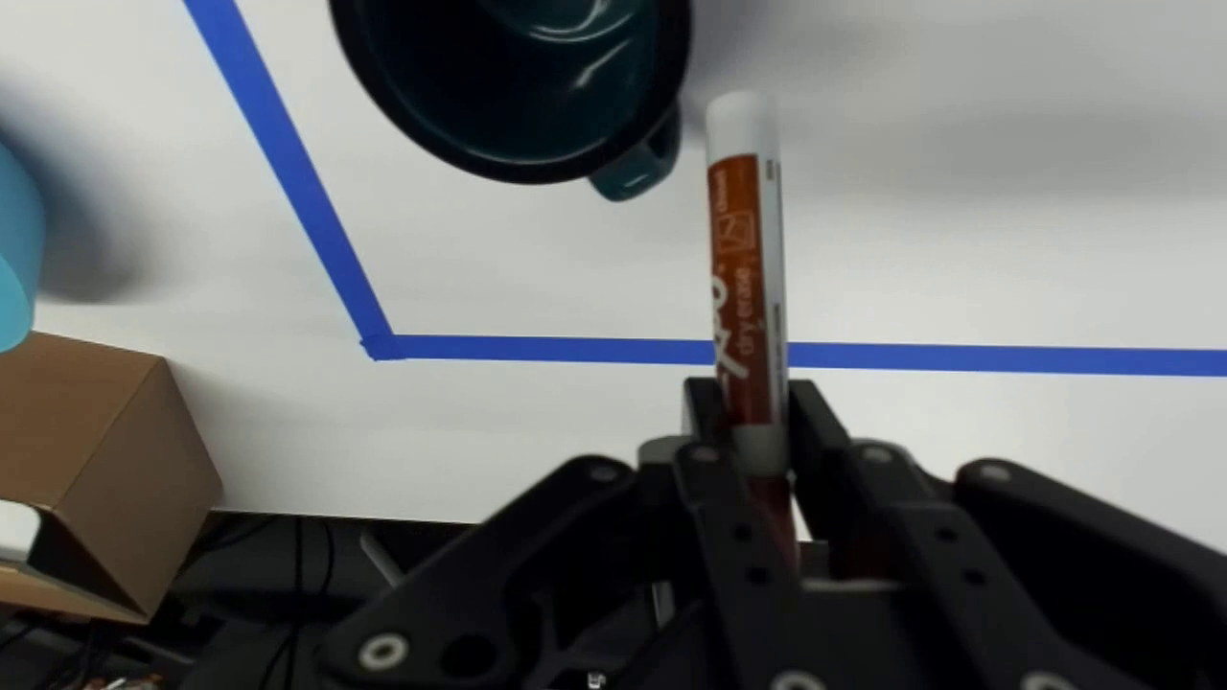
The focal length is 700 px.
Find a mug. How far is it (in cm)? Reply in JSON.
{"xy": [525, 84], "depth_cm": 25.9}
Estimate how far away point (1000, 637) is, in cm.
7.5
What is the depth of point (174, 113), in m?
0.341
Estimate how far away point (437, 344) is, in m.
0.454
